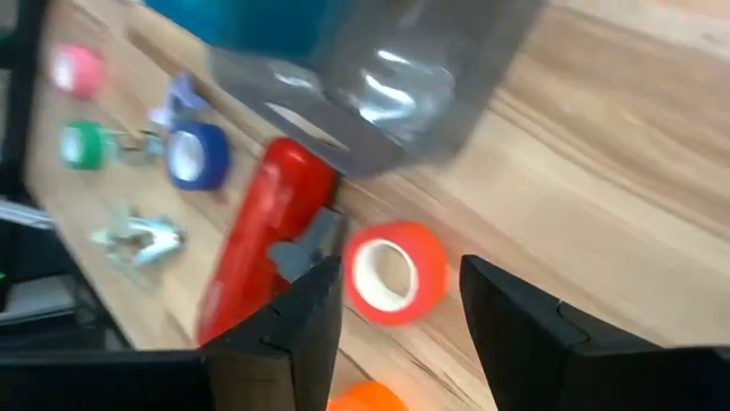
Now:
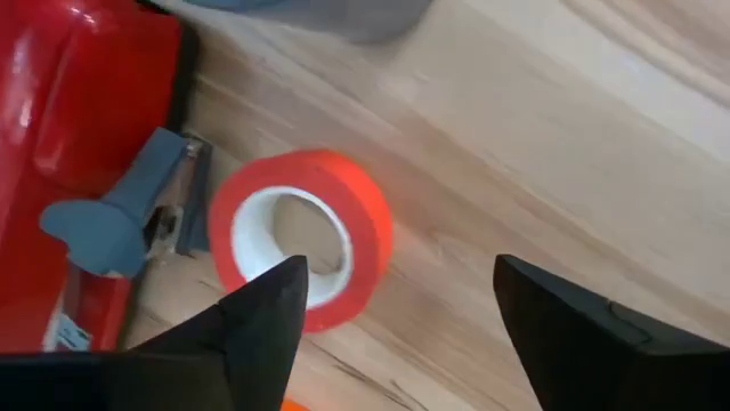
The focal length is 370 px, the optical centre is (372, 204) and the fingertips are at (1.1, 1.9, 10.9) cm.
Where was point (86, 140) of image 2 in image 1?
[291, 213]
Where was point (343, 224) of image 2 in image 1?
[412, 262]
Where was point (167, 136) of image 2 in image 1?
[325, 211]
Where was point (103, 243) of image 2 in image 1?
[293, 264]
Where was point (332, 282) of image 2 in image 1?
[407, 298]
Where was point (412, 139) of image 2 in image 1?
[457, 216]
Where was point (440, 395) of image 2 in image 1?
[479, 388]
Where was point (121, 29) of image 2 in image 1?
[309, 162]
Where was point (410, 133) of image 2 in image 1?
[456, 212]
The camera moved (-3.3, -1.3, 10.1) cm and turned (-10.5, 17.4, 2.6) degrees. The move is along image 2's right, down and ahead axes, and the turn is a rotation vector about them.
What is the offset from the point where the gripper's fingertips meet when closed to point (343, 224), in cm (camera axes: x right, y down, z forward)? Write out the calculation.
Match in image 1: (412, 262)
Lens distortion: small
With the camera's turn undone = (412, 262) rotated by (10.5, -17.4, -2.6) degrees = (300, 194)
Shift in x = 300 - 343 = -43 px
Pixels from centre = 300 - 372 = -72 px
Depth = (focal length × move right - pixels from centre × move ahead) / shift = (370 × (-3.3) - (-72) × 10.1) / (-43) = (-1221 - (-727.2)) / (-43) = -493.8 / (-43) = 11.5 cm
Right of the camera = (x - centre x) × depth / focal length = (343 - 372) × 11.5 / 370 = -0.9 cm
Down from the camera = (y - centre y) × depth / focal length = (224 - 204) × 11.5 / 370 = 0.6 cm
Offset = (right, down, depth) - fingertips = (-0.9, 0.6, 11.5) - (1.1, 1.9, 10.9) = (-2.0, -1.3, 0.6) cm
Is that point where the fingertips would close? maybe
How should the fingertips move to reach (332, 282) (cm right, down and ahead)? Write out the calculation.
Match in image 1: (407, 298)
Lens distortion: small
With the camera's turn undone = (407, 298) rotated by (10.5, -17.4, -2.6) degrees = (296, 230)
Shift in y = 230 - 282 = -52 px
Pixels from centre = 230 - 204 = 26 px
Depth = (focal length × move down - pixels from centre × move ahead) / shift = (370 × (-1.3) - 26 × 10.1) / (-52) = (-481 - 262.6) / (-52) = -743.6 / (-52) = 14.3 cm
Right of the camera = (x - centre x) × depth / focal length = (332 - 372) × 14.3 / 370 = -1.5 cm
Down from the camera = (y - centre y) × depth / focal length = (282 - 204) × 14.3 / 370 = 3.0 cm
Offset = (right, down, depth) - fingertips = (-1.5, 3.0, 14.3) - (1.1, 1.9, 10.9) = (-2.6, 1.1, 3.4) cm
Is that point where the fingertips would close? no
